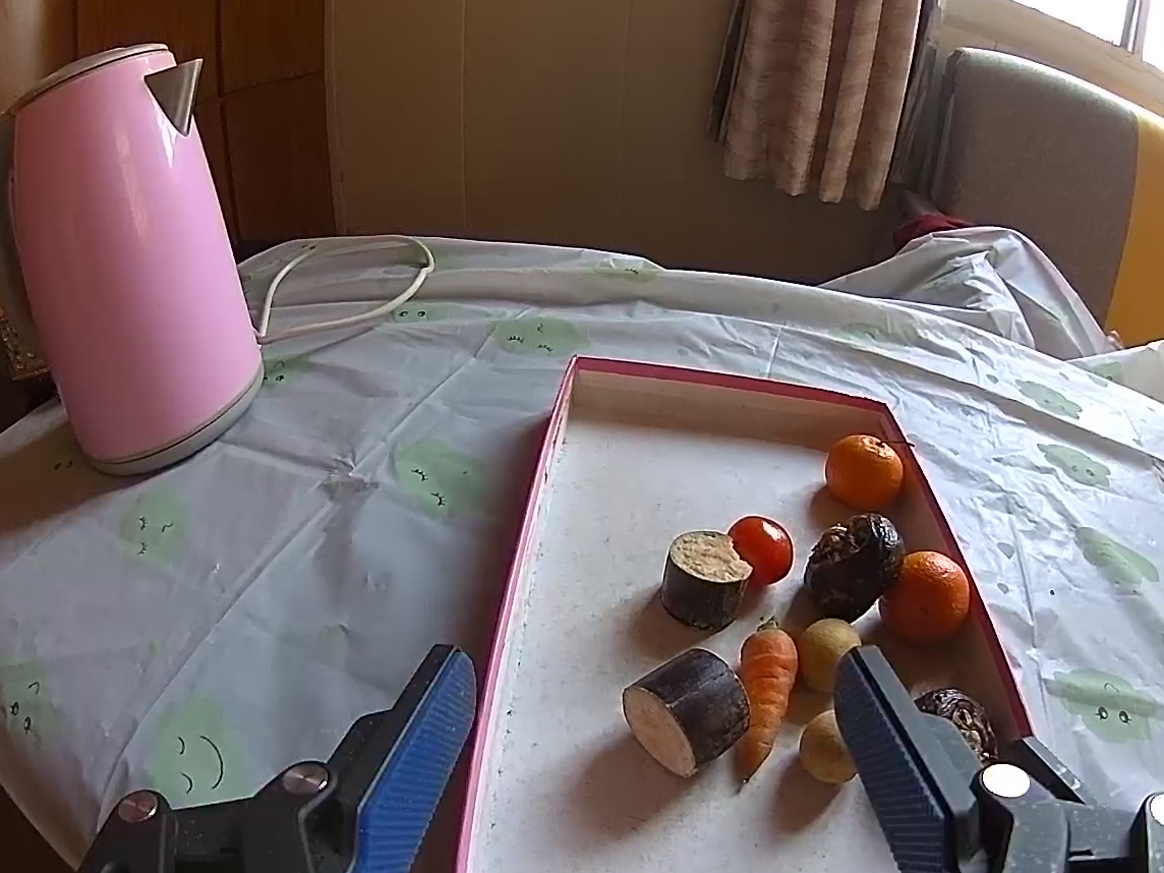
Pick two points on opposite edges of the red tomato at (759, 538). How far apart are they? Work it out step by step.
Actual size ≈ 3.0 cm
Endpoints: (747, 516), (781, 578)
Size in pixels = √((781 - 747)² + (578 - 516)²) = 71 px
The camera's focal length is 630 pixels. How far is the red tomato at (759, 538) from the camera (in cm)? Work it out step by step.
Depth = focal length · actual size / size in pixels = 630 · 3.0 / 71 = 26.6 cm
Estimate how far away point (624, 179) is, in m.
1.28
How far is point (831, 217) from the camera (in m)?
1.18
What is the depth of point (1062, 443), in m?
0.40
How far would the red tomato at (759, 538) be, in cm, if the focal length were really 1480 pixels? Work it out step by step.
Depth = focal length · actual size / size in pixels = 1480 · 3.0 / 71 = 62.5 cm
